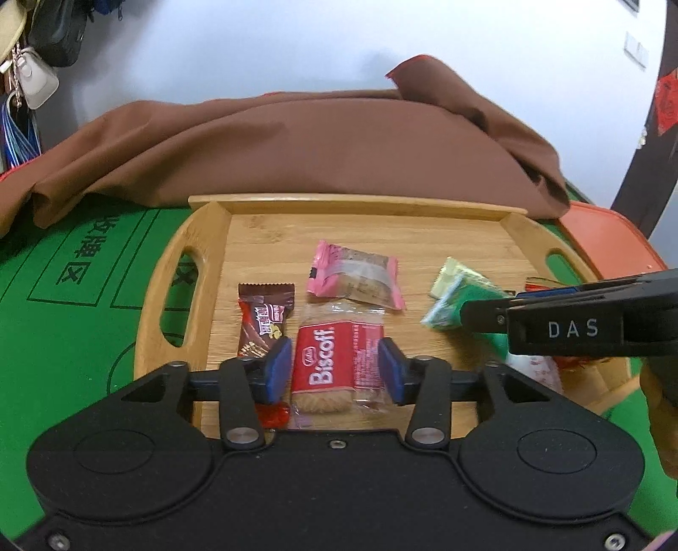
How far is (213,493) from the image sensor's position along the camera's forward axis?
0.139ft

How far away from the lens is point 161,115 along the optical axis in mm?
271

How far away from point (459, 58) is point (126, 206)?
0.84m

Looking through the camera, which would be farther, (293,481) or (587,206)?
(587,206)

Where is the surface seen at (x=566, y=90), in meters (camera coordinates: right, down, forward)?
(0.745, -0.575, 0.706)

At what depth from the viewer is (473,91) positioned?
46.9 centimetres

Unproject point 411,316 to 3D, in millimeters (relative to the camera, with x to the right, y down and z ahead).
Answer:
(52, 35, 219)

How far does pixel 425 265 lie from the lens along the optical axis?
10.32 inches

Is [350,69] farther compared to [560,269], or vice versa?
[350,69]

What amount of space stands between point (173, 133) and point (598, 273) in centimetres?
51.8

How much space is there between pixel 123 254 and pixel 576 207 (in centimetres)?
65.1

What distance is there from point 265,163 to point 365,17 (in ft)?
1.98

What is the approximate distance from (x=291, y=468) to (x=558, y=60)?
1.14 meters

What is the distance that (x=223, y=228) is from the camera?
0.26 meters

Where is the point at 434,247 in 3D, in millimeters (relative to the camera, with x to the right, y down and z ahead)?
(89, -18, 283)

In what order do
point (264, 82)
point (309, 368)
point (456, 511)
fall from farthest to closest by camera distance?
point (264, 82) → point (309, 368) → point (456, 511)

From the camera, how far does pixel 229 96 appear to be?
2.287 feet

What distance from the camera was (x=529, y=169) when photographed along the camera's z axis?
42.7cm

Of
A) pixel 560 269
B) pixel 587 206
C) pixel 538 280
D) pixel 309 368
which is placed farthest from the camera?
pixel 587 206

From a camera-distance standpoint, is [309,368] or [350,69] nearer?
[309,368]

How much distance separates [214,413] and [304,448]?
0.384ft

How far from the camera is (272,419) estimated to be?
0.462ft

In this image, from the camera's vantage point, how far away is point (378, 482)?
4.8 centimetres
